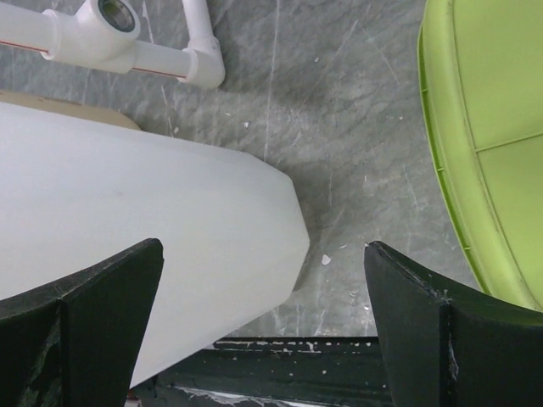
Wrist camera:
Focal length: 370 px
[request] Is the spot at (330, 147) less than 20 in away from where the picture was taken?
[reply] yep
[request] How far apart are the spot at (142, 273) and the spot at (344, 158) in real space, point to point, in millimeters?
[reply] 230 mm
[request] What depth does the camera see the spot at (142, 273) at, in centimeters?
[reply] 12.9 cm
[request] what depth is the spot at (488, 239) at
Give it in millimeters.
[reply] 190 mm
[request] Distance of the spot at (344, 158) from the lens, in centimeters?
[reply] 32.1 cm
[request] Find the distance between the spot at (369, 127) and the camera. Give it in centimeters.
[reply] 30.5 cm
